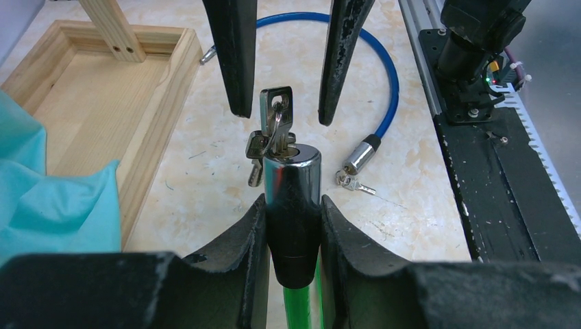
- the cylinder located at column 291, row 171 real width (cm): 2.0
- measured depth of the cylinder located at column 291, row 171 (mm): 100
